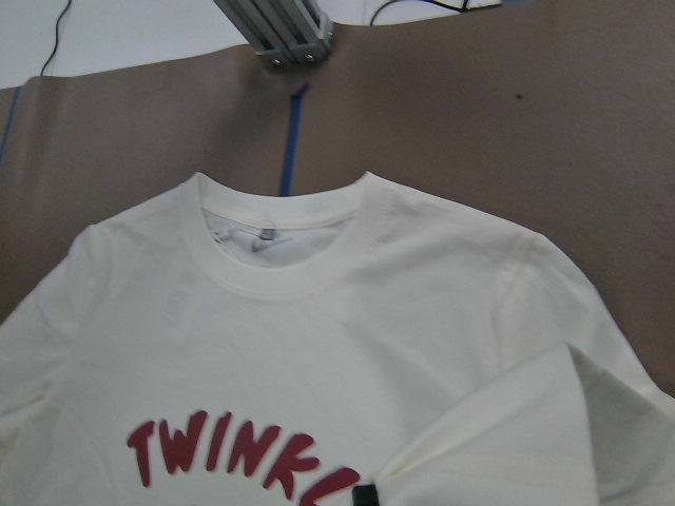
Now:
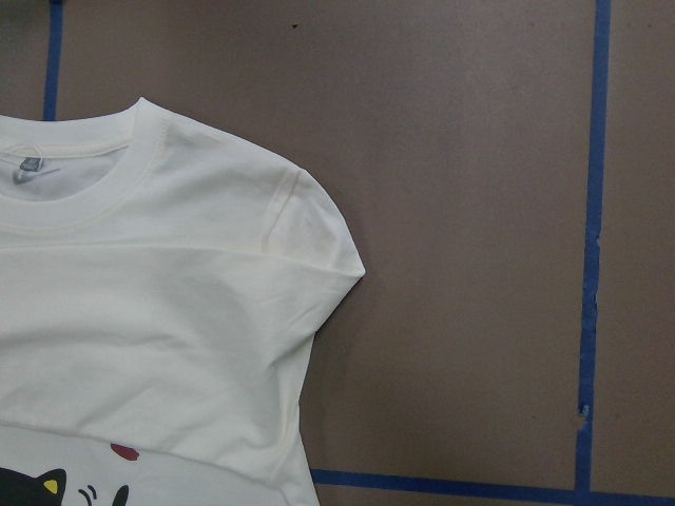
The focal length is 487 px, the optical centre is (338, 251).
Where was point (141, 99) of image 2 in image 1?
[367, 173]
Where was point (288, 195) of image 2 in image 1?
[521, 263]
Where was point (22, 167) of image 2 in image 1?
[260, 236]
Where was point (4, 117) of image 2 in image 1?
[247, 195]
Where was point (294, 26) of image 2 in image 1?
[519, 97]
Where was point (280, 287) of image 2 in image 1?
[514, 362]
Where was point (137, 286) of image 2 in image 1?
[358, 353]
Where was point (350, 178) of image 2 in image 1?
[595, 244]
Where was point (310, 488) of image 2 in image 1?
out of view
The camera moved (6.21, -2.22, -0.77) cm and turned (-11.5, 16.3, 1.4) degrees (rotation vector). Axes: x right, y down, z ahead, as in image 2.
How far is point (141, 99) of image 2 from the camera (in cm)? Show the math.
In image 1: (367, 173)
Lens distortion: small
With the camera's turn undone = (367, 173) rotated by (11.5, -16.3, -1.4) degrees = (220, 65)
Shift in x = 220 - 141 = 79 px
Pixels from centre = 220 - 338 = -118 px
Depth = (focal length * move right - pixels from centre * move ahead) / shift = (487 * 6.21 - (-118) * (-0.77)) / 79 = (3024.27 - 90.86) / 79 = 2933.41 / 79 = 37.1 cm
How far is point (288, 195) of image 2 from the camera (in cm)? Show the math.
In image 1: (521, 263)
Lens distortion: small
With the camera's turn undone = (521, 263) rotated by (11.5, -16.3, -1.4) degrees = (375, 163)
Shift in x = 375 - 288 = 87 px
Pixels from centre = 375 - 338 = 37 px
Depth = (focal length * move right - pixels from centre * move ahead) / shift = (487 * 6.21 - 37 * (-0.77)) / 87 = (3024.27 - (-28.49)) / 87 = 3052.76 / 87 = 35.1 cm
